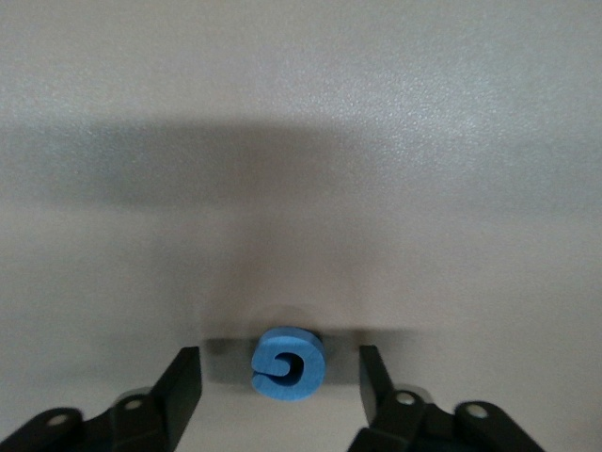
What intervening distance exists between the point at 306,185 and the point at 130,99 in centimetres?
7.1

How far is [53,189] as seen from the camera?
0.460 ft

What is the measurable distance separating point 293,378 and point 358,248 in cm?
5.9

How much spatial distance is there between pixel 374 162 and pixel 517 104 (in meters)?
0.055

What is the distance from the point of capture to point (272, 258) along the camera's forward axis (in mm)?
145

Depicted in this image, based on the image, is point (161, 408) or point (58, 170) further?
point (58, 170)

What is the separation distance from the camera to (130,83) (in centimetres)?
13.0

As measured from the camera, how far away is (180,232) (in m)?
0.143

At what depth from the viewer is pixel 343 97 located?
5.12 inches

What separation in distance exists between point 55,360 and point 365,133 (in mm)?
163

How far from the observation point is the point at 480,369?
0.154 meters

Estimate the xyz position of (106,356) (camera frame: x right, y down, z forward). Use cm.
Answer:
(-8.5, 5.6, 15.7)

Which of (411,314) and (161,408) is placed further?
(411,314)

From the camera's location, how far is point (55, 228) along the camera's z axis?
0.472ft

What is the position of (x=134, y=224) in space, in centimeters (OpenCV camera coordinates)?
(-6.7, -0.1, 14.3)

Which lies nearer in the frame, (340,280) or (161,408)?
(161,408)

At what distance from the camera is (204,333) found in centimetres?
15.3

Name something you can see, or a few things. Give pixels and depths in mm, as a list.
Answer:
- small blue foam letter (288, 363): 145 mm
